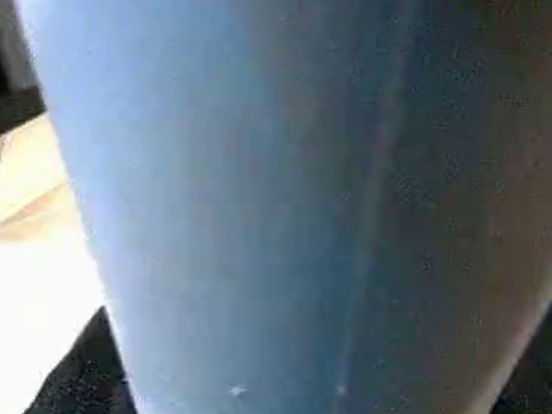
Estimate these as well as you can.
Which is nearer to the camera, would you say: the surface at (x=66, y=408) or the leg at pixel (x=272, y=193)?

the leg at pixel (x=272, y=193)

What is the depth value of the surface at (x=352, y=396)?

57 mm

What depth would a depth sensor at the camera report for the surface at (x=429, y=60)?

39 mm

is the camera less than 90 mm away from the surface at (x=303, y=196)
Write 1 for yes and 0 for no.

1

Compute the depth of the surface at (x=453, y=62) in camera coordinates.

39 mm

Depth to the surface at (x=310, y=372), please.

55 mm

